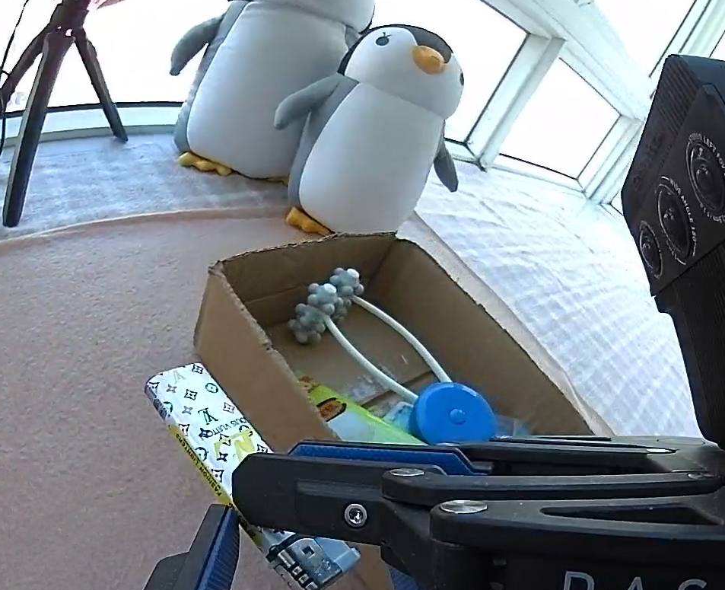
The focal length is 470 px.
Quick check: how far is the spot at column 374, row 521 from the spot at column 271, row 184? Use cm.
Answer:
roughly 44.5 centimetres
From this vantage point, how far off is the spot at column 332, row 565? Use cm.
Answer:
roughly 10.7 centimetres
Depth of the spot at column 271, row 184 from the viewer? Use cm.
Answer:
roughly 48.4 centimetres
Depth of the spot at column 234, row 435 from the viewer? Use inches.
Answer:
roughly 5.1 inches
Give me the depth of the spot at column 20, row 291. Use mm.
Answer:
roughly 247 millimetres
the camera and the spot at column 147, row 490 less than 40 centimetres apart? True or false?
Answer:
true
